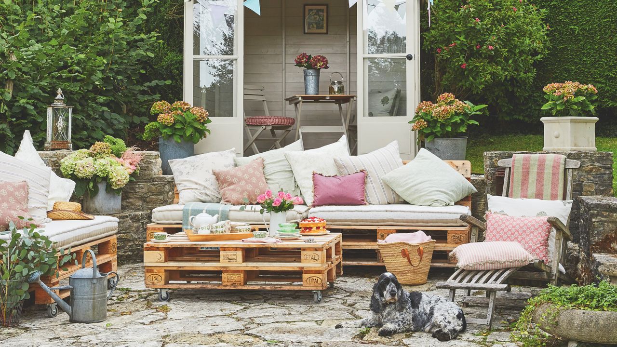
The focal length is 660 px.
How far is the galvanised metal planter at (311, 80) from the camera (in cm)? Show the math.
Endpoints: (311, 69), (311, 95)
Physical size ≈ 31.6 cm
Size in the image = 95 − 69 = 26 px
Distance = focal length × physical size ÷ size in the image = 660 × 31.6 ÷ 26 = 802.2 cm
